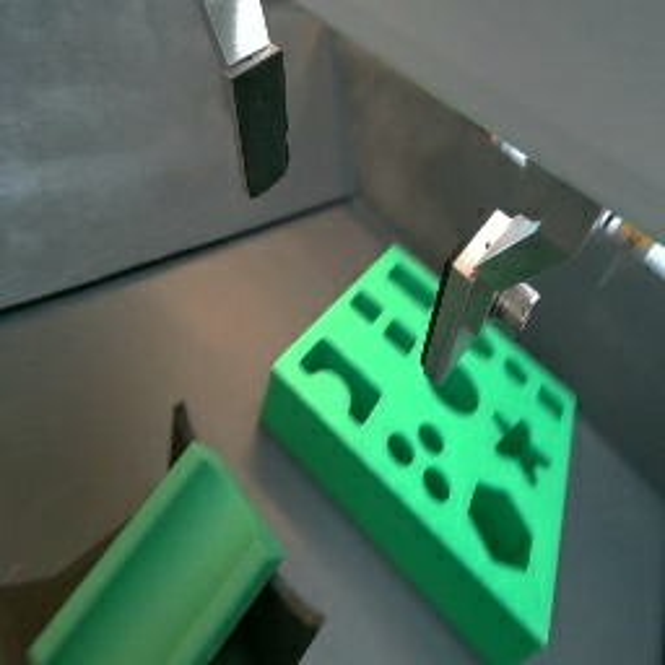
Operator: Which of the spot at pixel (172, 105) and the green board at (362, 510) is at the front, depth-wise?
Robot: the green board at (362, 510)
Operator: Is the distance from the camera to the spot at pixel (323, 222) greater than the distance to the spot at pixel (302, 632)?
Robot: yes
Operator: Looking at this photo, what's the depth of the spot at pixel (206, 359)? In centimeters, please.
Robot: 35.5 cm
